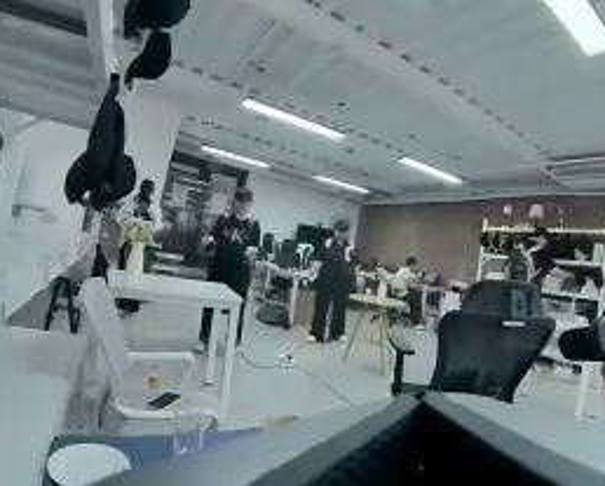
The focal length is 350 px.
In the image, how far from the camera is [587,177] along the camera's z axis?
3455 mm

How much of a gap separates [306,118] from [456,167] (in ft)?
7.514

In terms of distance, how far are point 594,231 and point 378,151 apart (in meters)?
3.089

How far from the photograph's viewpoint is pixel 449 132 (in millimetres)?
4030

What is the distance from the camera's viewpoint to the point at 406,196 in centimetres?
527.9

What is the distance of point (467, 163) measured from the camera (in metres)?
4.550

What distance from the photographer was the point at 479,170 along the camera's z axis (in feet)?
14.582

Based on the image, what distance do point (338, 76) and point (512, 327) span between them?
3067mm

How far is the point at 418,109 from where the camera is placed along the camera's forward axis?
3649 millimetres

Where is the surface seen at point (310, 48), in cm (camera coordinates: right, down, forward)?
(0.3, -176.5, 300.6)

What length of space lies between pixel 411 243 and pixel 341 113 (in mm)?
2270

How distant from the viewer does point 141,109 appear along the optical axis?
15.714 feet

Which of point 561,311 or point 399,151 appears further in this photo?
point 399,151

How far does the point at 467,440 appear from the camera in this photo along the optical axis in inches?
3.04

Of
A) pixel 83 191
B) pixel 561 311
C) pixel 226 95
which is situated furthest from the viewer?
pixel 226 95

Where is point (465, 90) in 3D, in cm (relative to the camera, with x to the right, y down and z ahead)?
(153.3, -150.8, 300.2)

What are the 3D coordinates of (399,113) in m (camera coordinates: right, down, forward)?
(1.096, -1.530, 3.890)

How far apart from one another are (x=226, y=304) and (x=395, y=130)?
3.285 meters

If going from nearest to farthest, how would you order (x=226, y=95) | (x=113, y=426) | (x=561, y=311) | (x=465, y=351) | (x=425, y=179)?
(x=113, y=426)
(x=465, y=351)
(x=561, y=311)
(x=226, y=95)
(x=425, y=179)

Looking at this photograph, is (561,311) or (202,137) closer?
(561,311)

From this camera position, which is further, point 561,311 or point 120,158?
point 561,311

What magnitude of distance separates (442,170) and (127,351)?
4.348 m

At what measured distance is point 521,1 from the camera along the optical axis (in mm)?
1663
